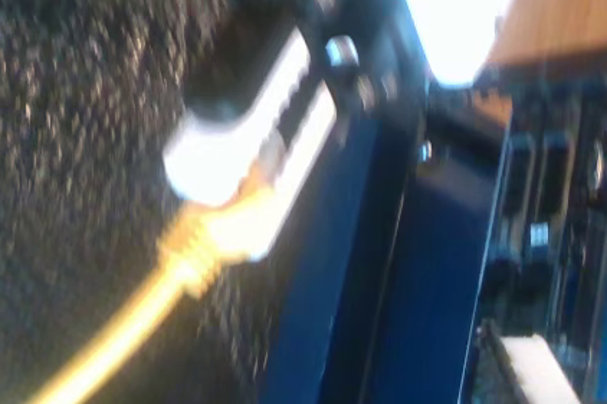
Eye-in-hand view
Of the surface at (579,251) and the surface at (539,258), the surface at (539,258) is lower.
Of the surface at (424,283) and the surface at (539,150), the surface at (424,283) is lower.
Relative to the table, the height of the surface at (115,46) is 0 centimetres.
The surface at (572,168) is 14 centimetres above the table.
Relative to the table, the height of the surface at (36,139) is 0 centimetres.
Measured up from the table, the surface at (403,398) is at 4 centimetres.
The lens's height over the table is 48 centimetres.
